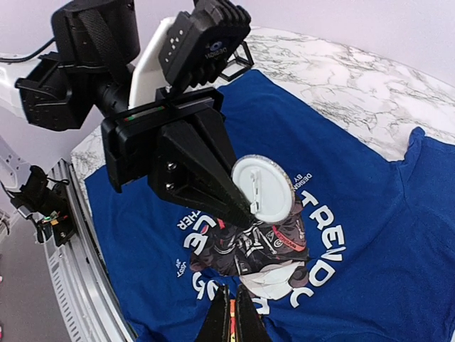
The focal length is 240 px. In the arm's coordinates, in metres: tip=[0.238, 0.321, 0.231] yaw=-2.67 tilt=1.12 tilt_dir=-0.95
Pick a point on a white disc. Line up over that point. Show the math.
White disc: at (266, 185)
Spot straight below the gripper: (231, 295)
Error right in the image: about 0.017 m
Error up in the image: about 0.058 m
Image right, in the arm's axes = (cos(yaw), sin(yaw)) = (cos(-2.67), sin(-2.67)) = (-0.891, -0.454)
Image up, in the arm's axes = (-sin(yaw), cos(yaw)) = (0.454, -0.891)
Move = error right * image right + error up * image up = 0.017 * (-0.891, -0.454) + 0.058 * (0.454, -0.891) = (0.011, -0.059) m
Goal = tip + move = (0.238, 0.321) + (0.011, -0.059) = (0.249, 0.262) m
Distance to move = sqrt(0.011^2 + (-0.059)^2) = 0.060 m
Lined up before the move (within 0.02 m)? 0.060 >= 0.02, so no
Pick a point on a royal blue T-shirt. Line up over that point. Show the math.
Royal blue T-shirt: at (378, 216)
Spot straight below the gripper: (231, 295)
Error right in the image: about 0.136 m
Error up in the image: about 0.096 m
Image right, in the arm's axes = (cos(yaw), sin(yaw)) = (cos(-2.67), sin(-2.67)) = (-0.891, -0.454)
Image up, in the arm's axes = (-sin(yaw), cos(yaw)) = (0.454, -0.891)
Move = error right * image right + error up * image up = 0.136 * (-0.891, -0.454) + 0.096 * (0.454, -0.891) = (-0.078, -0.147) m
Goal = tip + move = (0.238, 0.321) + (-0.078, -0.147) = (0.160, 0.174) m
Distance to move = sqrt((-0.078)^2 + (-0.147)^2) = 0.166 m
Lined up before the move (within 0.02 m)? 0.166 >= 0.02, so no
